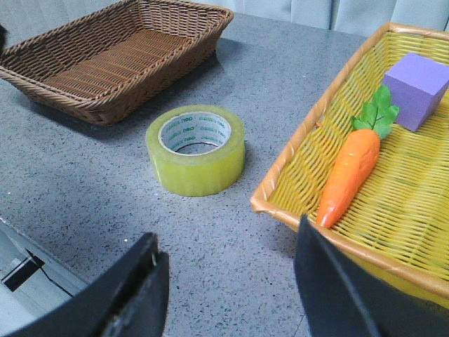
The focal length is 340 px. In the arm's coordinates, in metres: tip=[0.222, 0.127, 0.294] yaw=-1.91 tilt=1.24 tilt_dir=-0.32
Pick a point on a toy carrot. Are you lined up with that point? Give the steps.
Toy carrot: pixel (356, 159)
Where the gripper would land if it went straight down: below the picture
Gap right in the picture ≈ 0.124 m
Gap up in the picture ≈ 0.204 m
Picture right, in the arm's axes = (cos(yaw), sin(yaw)) = (cos(-1.91), sin(-1.91)) = (-0.333, -0.943)
Picture up, in the arm's axes = (-sin(yaw), cos(yaw)) = (0.943, -0.333)
Move = gap right × picture right + gap up × picture up = 0.124 × (-0.333, -0.943) + 0.204 × (0.943, -0.333) = (0.151, -0.185) m
Target = tip + move = (0.222, 0.127) + (0.151, -0.185) = (0.373, -0.058) m
Length of the move = √(0.151² + (-0.185)²) = 0.239 m
Lined up (within 0.02 m)? 0.239 ≥ 0.02, so no
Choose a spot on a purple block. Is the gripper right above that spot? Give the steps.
Purple block: pixel (417, 81)
Where the gripper would land if it went straight down: below the picture
Gap right in the picture ≈ 0.214 m
Gap up in the picture ≈ 0.296 m
Picture right, in the arm's axes = (cos(yaw), sin(yaw)) = (cos(-1.91), sin(-1.91)) = (-0.333, -0.943)
Picture up, in the arm's axes = (-sin(yaw), cos(yaw)) = (0.943, -0.333)
Move = gap right × picture right + gap up × picture up = 0.214 × (-0.333, -0.943) + 0.296 × (0.943, -0.333) = (0.208, -0.300) m
Target = tip + move = (0.222, 0.127) + (0.208, -0.300) = (0.430, -0.173) m
Length of the move = √(0.208² + (-0.300)²) = 0.365 m
Lined up (within 0.02 m)? 0.365 ≥ 0.02, so no
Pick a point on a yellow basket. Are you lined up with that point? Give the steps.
Yellow basket: pixel (393, 229)
Where the gripper would land if it went straight down: below the picture
Gap right in the picture ≈ 0.148 m
Gap up in the picture ≈ 0.142 m
Picture right, in the arm's axes = (cos(yaw), sin(yaw)) = (cos(-1.91), sin(-1.91)) = (-0.333, -0.943)
Picture up, in the arm's axes = (-sin(yaw), cos(yaw)) = (0.943, -0.333)
Move = gap right × picture right + gap up × picture up = 0.148 × (-0.333, -0.943) + 0.142 × (0.943, -0.333) = (0.085, -0.187) m
Target = tip + move = (0.222, 0.127) + (0.085, -0.187) = (0.307, -0.060) m
Length of the move = √(0.085² + (-0.187)²) = 0.205 m
Lined up (within 0.02 m)? 0.205 ≥ 0.02, so no
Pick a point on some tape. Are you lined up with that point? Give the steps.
Tape: pixel (206, 172)
Where the gripper would land if it went straight down: below the picture
Gap right in the picture ≈ -0.029 m
Gap up in the picture ≈ 0.199 m
Picture right, in the arm's axes = (cos(yaw), sin(yaw)) = (cos(-1.91), sin(-1.91)) = (-0.333, -0.943)
Picture up, in the arm's axes = (-sin(yaw), cos(yaw)) = (0.943, -0.333)
Move = gap right × picture right + gap up × picture up = -0.029 × (-0.333, -0.943) + 0.199 × (0.943, -0.333) = (0.197, -0.039) m
Target = tip + move = (0.222, 0.127) + (0.197, -0.039) = (0.419, 0.088) m
Length of the move = √(0.197² + (-0.039)²) = 0.201 m
Lined up (within 0.02 m)? 0.201 ≥ 0.02, so no
